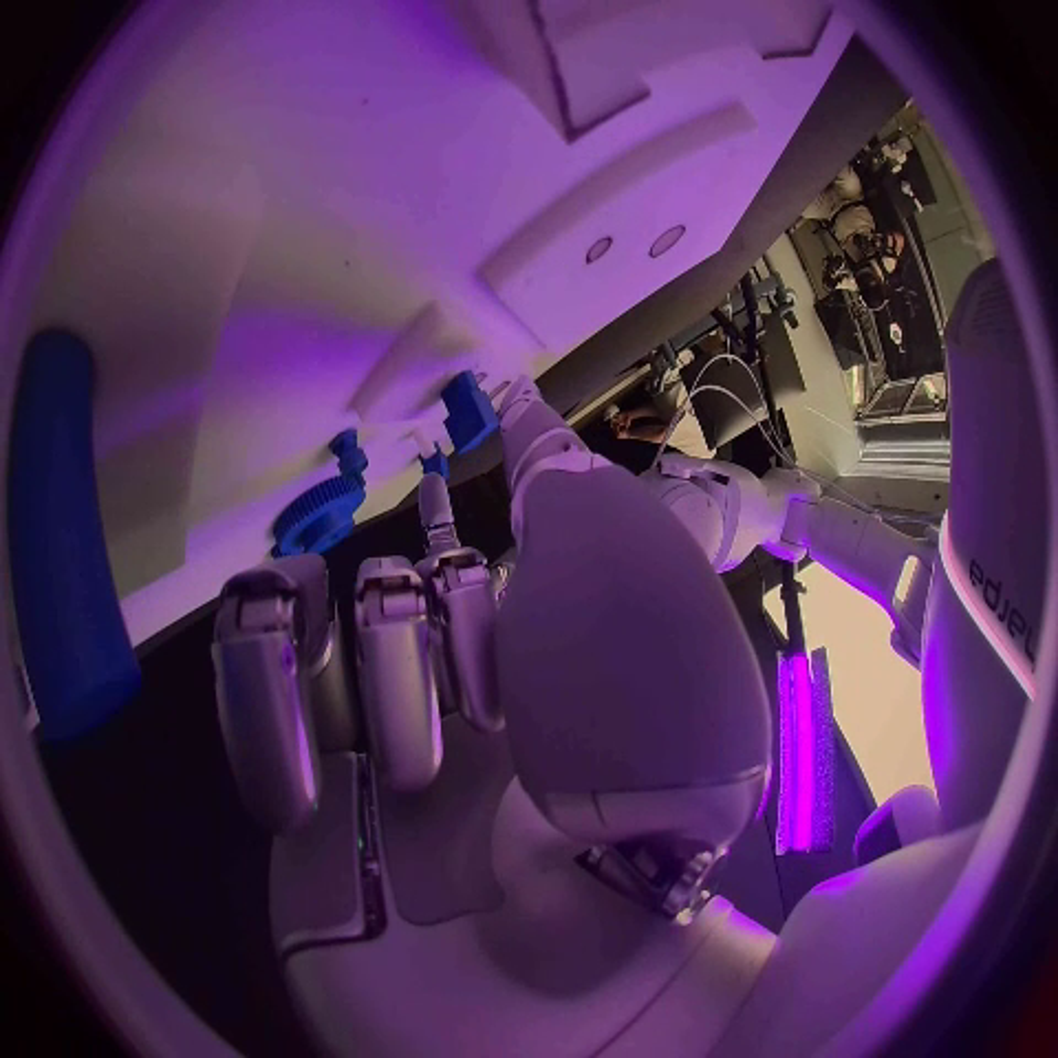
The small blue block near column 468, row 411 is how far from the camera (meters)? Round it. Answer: 0.13 m.
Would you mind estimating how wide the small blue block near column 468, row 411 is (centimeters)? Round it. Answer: 2 cm.
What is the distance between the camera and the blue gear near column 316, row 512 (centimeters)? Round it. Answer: 14 cm.
